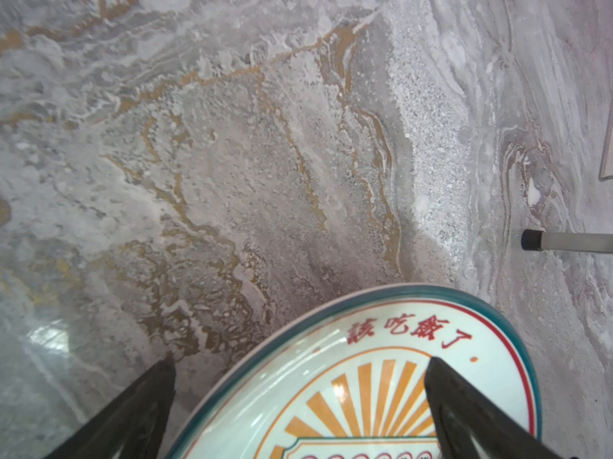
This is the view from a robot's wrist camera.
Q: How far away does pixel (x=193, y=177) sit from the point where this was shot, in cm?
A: Roughly 10.0cm
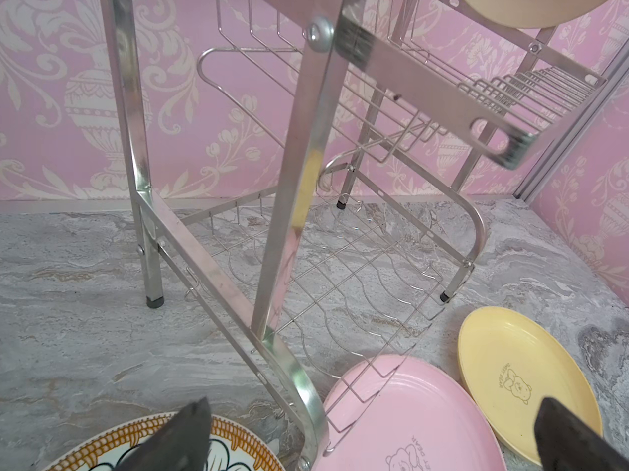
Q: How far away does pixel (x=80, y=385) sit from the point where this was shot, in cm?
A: Roughly 33.5cm
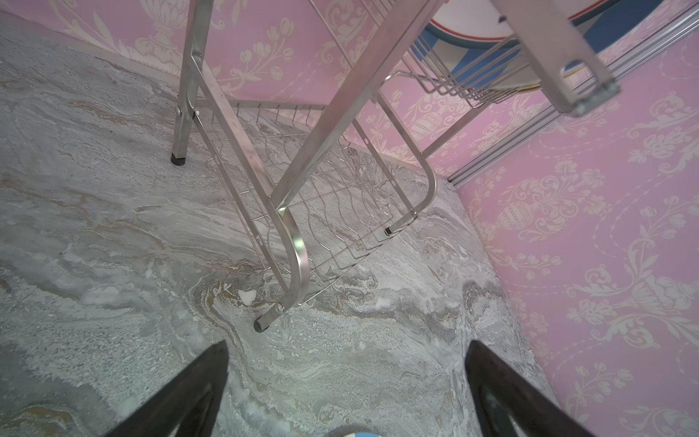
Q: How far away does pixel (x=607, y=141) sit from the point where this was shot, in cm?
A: Roughly 62.6cm
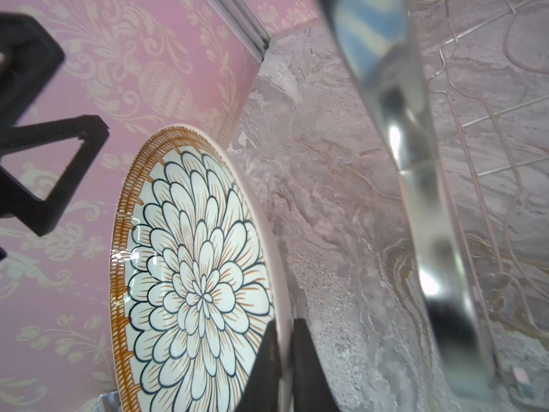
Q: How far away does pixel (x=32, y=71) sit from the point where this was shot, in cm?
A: Roughly 8.2cm
